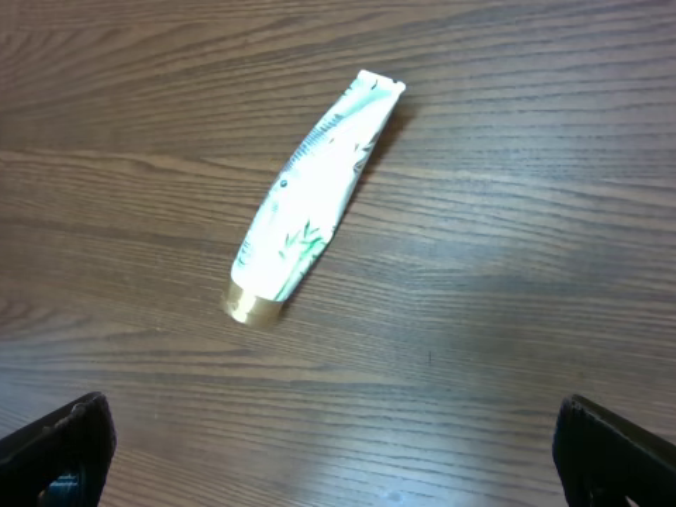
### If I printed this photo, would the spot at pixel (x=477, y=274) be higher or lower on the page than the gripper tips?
Higher.

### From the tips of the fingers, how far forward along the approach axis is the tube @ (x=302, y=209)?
24.5 cm.

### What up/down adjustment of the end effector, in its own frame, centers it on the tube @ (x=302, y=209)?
Down 4.0 cm.

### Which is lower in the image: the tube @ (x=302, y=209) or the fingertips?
The fingertips.

